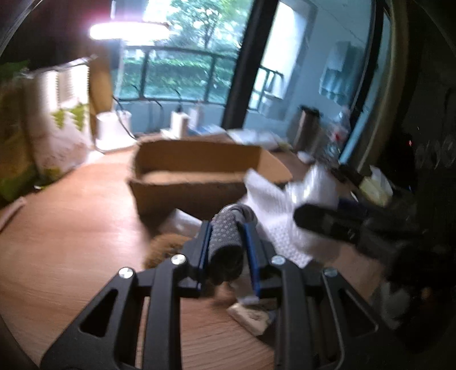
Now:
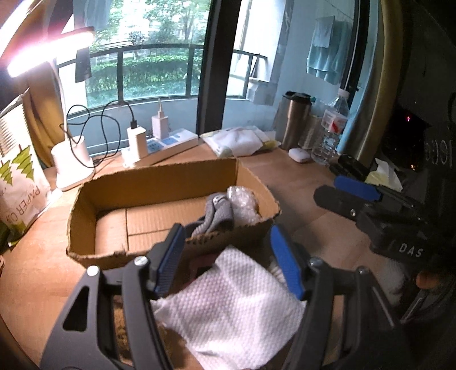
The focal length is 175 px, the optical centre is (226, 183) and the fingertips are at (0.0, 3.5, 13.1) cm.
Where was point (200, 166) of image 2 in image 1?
[235, 147]
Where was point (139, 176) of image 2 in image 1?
[188, 146]
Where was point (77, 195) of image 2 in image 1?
[137, 147]
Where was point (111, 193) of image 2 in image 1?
[160, 156]
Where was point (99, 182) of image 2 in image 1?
[154, 145]
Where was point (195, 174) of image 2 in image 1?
[230, 153]
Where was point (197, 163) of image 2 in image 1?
[233, 144]
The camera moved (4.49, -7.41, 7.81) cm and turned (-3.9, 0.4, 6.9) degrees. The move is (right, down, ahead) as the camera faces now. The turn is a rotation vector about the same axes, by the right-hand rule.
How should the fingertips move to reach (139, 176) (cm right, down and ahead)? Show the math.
In image 1: (188, 146)
Lens distortion: too large to triangulate
Estimated depth ~ 23.7 cm
Right of the camera ~ -12.9 cm
Down from the camera ~ -1.1 cm
From the fingertips = (right, down, depth) - fingertips = (-12.9, -1.1, 23.7) - (0.0, 3.5, 13.1) = (-12.9, -4.6, 10.6) cm
If I closed now, would that point be between the fingertips? no
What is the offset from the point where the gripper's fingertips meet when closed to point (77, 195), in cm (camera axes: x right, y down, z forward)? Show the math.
In image 1: (137, 147)
Lens distortion: too large to triangulate
Estimated depth ~ 17.0 cm
Right of the camera ~ -20.0 cm
Down from the camera ~ 1.6 cm
From the fingertips = (right, down, depth) - fingertips = (-20.0, 1.6, 17.0) - (0.0, 3.5, 13.1) = (-20.0, -1.9, 3.9) cm
If I closed now, would that point be between the fingertips? no
